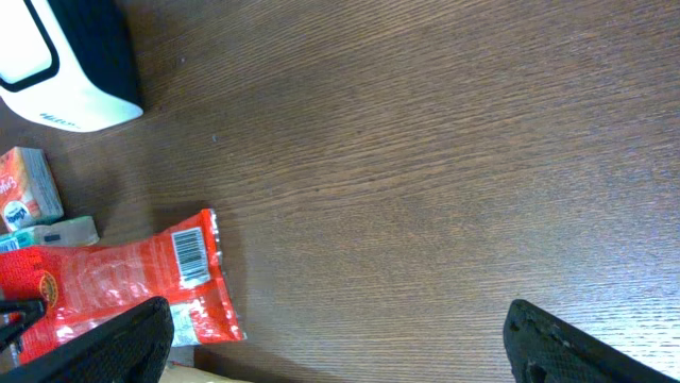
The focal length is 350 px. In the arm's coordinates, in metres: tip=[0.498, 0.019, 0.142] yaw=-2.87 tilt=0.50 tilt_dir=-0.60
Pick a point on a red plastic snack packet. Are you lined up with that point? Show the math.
Red plastic snack packet: pixel (92, 281)
Spot straight below the gripper: (409, 231)
Gap right in the image ≈ -0.245 m
Gap up in the image ≈ -0.050 m
Image right, in the arm's axes = (cos(yaw), sin(yaw)) = (cos(-2.87), sin(-2.87)) = (-0.963, -0.268)
Image up, in the arm's axes = (-sin(yaw), cos(yaw)) = (0.268, -0.963)
Move = gap right * image right + gap up * image up = -0.245 * (-0.963, -0.268) + (-0.050) * (0.268, -0.963) = (0.223, 0.114) m
New position = tip + move = (0.498, 0.019) + (0.223, 0.114) = (0.721, 0.133) m
Length of the move = sqrt(0.223^2 + 0.114^2) = 0.250 m
Lined up (within 0.02 m)? 0.250 >= 0.02, so no
